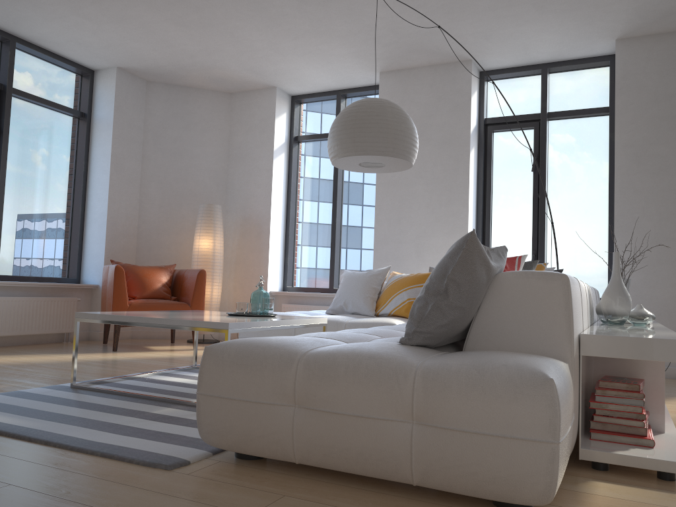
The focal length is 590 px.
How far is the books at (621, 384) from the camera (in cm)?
242.0
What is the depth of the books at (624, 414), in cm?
241.2
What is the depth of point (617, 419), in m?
2.385
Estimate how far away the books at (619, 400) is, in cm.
241.4
